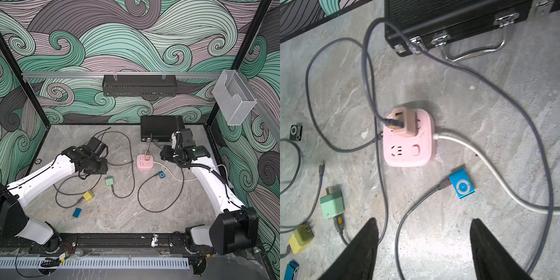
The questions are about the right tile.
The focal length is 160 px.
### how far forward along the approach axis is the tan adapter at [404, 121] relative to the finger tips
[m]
roughly 0.166 metres

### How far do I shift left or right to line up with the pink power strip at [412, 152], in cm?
left: 1.8 centimetres

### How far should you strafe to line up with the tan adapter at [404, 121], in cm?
left: 2.8 centimetres

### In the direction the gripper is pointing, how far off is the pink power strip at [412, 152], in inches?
roughly 7.0 inches

